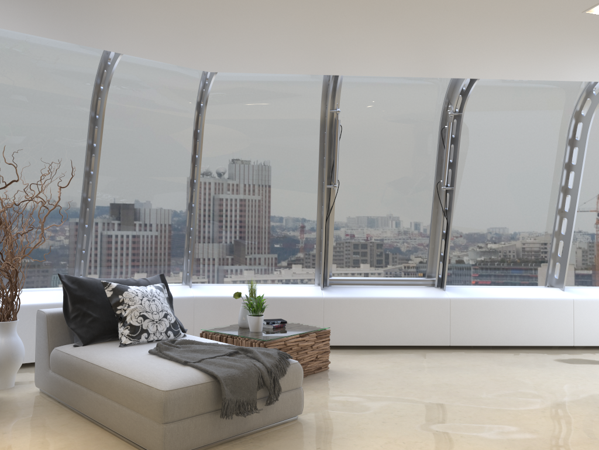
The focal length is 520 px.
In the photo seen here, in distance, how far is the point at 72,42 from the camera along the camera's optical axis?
4274 millimetres

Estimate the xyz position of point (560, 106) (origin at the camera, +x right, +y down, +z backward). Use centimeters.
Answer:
(314, -142, -624)

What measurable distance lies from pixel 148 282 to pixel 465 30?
3.40 metres

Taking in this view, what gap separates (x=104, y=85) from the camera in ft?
17.3

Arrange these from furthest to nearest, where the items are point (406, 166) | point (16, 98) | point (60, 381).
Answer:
point (406, 166) → point (16, 98) → point (60, 381)

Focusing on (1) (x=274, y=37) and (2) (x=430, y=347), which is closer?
(1) (x=274, y=37)

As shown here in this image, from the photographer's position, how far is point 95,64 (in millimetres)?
5259

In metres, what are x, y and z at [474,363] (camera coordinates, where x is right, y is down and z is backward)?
(1.88, 1.49, -5.58)

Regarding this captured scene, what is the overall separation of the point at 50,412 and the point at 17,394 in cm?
64

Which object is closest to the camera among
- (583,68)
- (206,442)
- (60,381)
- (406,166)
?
(206,442)

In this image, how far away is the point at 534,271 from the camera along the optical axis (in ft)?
22.4

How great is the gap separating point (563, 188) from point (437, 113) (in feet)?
6.27

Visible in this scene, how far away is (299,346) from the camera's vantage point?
4865 millimetres

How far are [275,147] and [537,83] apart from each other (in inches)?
123

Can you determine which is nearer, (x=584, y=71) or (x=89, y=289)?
(x=89, y=289)

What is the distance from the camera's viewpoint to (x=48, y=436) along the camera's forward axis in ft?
11.1

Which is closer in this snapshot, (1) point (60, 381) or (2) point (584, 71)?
(1) point (60, 381)

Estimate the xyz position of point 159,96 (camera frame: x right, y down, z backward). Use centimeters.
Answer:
(-157, -143, -580)

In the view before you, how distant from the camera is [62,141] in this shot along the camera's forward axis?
5.43m

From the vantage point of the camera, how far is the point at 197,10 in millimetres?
3658

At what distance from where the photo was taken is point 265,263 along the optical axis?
21.8 ft

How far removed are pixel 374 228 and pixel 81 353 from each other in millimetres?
3859

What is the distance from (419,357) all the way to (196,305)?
265 cm
